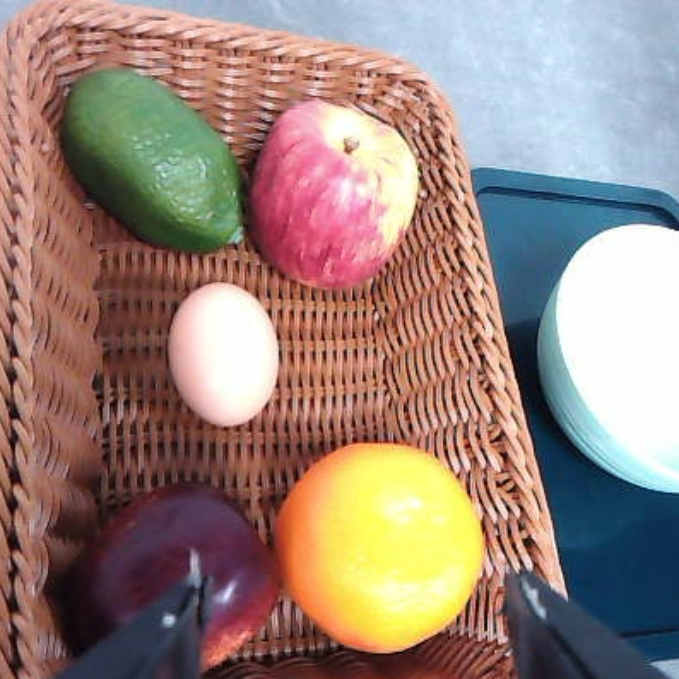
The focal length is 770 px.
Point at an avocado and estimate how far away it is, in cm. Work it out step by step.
Position in the image: (151, 158)
Edges: (113, 215), (197, 113)
Span in pixels = √((197 - 113)² + (215 - 113)²) = 132 px
True span ≈ 5.5 cm
Distance = focal length · true span / span in pixels = 770 · 5.5 / 132 = 32.1 cm
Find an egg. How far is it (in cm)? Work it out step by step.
Position in the image: (221, 354)
Edges: (224, 283), (224, 426)
Span in pixels = 426 - 283 = 143 px
True span ≈ 5.9 cm
Distance = focal length · true span / span in pixels = 770 · 5.9 / 143 = 31.8 cm
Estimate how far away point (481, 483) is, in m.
0.320
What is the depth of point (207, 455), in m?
0.322
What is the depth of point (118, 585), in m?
0.239
